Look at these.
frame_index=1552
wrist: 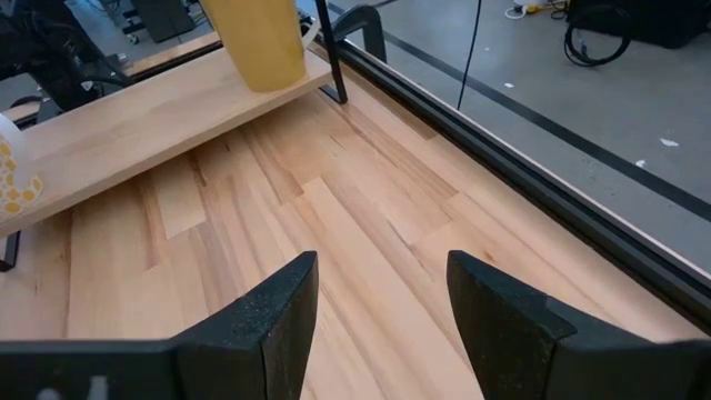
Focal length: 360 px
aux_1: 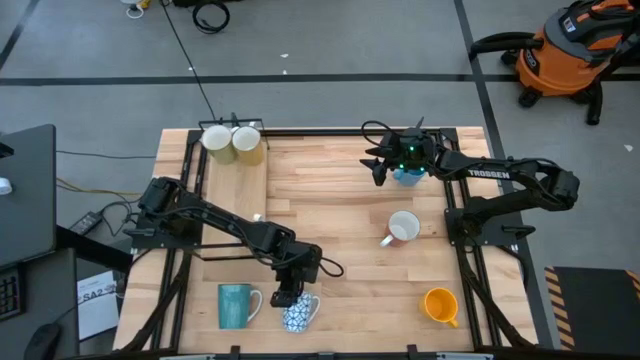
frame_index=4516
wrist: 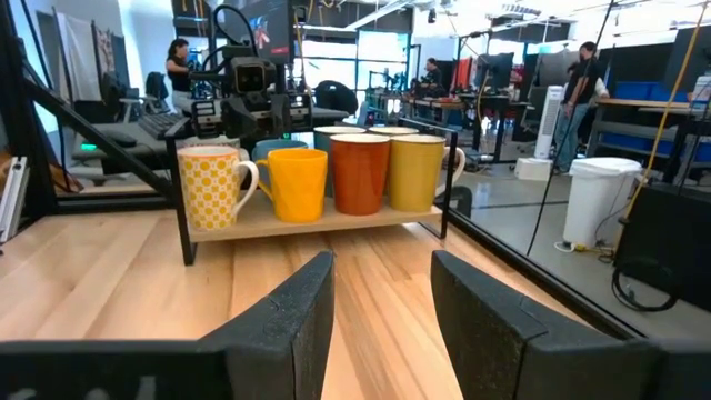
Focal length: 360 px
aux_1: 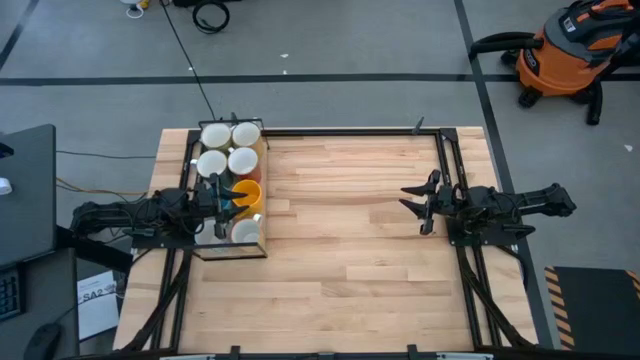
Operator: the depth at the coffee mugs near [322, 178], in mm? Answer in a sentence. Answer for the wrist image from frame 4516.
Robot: The distance between the lens and the coffee mugs near [322, 178] is 534 millimetres.
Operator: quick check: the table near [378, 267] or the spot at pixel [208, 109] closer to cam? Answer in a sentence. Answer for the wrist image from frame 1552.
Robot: Out of the table near [378, 267] and the spot at pixel [208, 109], closest to the camera is the table near [378, 267].
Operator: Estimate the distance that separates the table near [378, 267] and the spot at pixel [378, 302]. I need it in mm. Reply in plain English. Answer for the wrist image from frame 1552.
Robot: Straight-line distance, the table near [378, 267] to the spot at pixel [378, 302]: 31 millimetres.
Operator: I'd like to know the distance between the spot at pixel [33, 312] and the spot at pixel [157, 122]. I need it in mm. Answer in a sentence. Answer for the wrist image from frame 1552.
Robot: The spot at pixel [157, 122] lies at a distance from the spot at pixel [33, 312] of about 219 millimetres.
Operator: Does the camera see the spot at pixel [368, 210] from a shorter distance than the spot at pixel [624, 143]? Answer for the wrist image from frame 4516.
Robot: yes
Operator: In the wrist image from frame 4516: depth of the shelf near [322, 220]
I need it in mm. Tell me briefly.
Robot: The depth of the shelf near [322, 220] is 554 millimetres.
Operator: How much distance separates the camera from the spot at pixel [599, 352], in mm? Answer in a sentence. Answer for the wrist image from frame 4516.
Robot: The spot at pixel [599, 352] lies at roughly 44 millimetres from the camera.
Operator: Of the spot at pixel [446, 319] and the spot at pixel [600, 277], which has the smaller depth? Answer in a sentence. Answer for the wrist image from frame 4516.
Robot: Looking at the spot at pixel [446, 319] and the spot at pixel [600, 277], the camera sits closer to the spot at pixel [446, 319].
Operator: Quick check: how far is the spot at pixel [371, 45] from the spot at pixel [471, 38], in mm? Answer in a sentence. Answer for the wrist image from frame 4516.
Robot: The real-world distance between the spot at pixel [371, 45] and the spot at pixel [471, 38] is approximately 1370 millimetres.
